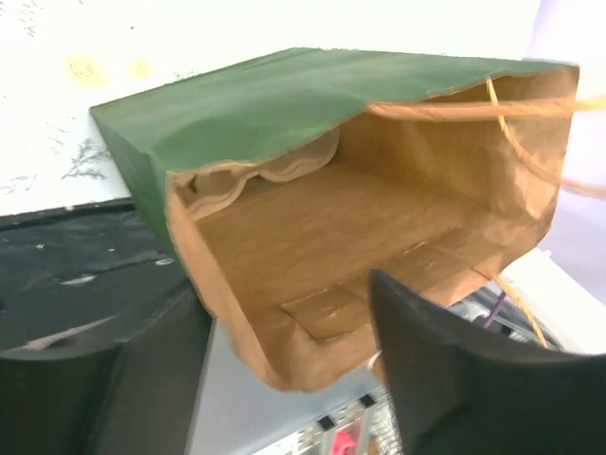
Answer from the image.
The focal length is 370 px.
Input: Please report the distance between the lens and the surface at (151, 23).
Output: About 0.309 meters
Input: What's the distance between the surface at (109, 71) and the surface at (66, 66)?
Output: About 0.031 meters
Input: The surface at (66, 66) vs the surface at (34, 330): is the first one nearer the camera? True or false?
Output: True
Input: Does the surface at (168, 282) lie farther from the camera than the surface at (542, 149)? True or false?
Output: True
